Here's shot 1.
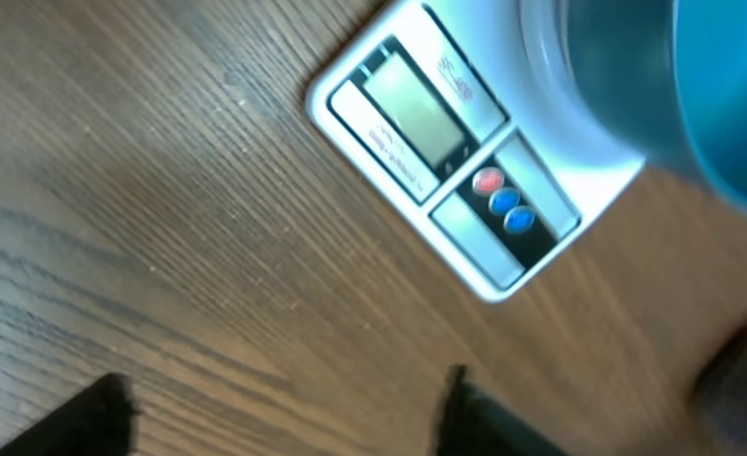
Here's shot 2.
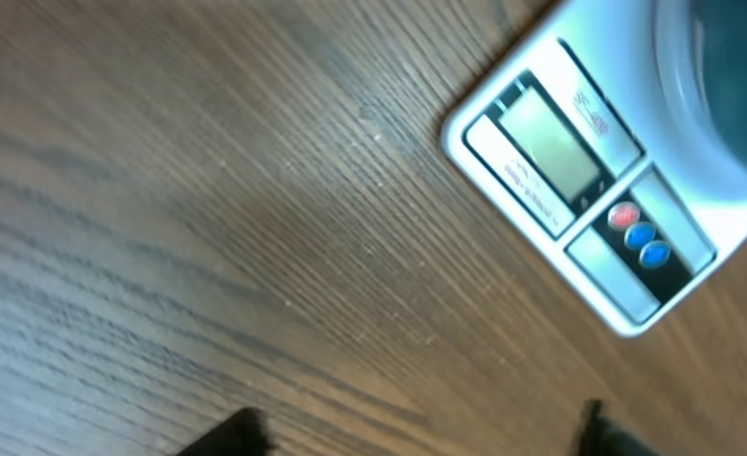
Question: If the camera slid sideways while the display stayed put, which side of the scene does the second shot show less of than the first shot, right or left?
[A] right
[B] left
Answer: [A] right

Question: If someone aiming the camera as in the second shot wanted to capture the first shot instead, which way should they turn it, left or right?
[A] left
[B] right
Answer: [B] right

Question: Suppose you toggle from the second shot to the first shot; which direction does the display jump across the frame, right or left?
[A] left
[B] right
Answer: [A] left

